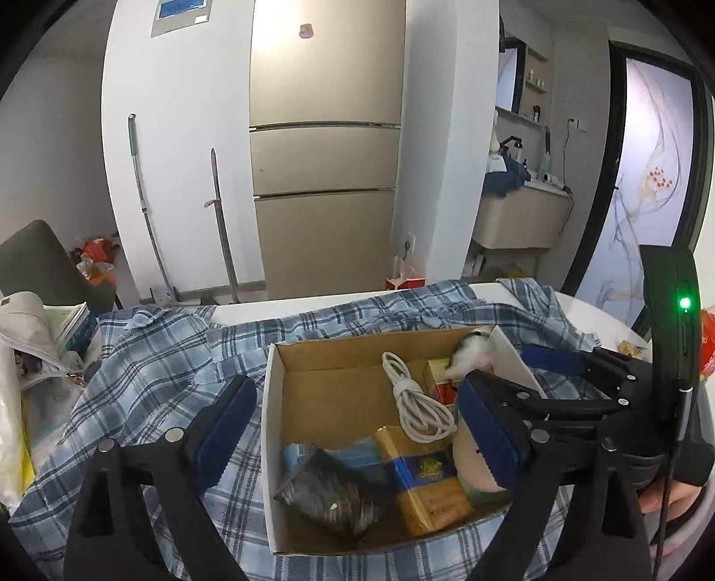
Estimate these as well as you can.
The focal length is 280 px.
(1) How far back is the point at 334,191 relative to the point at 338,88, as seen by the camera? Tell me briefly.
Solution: About 0.230 m.
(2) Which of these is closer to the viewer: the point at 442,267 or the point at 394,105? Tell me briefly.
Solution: the point at 394,105
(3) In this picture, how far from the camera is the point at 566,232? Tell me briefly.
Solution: That's 1.545 m.
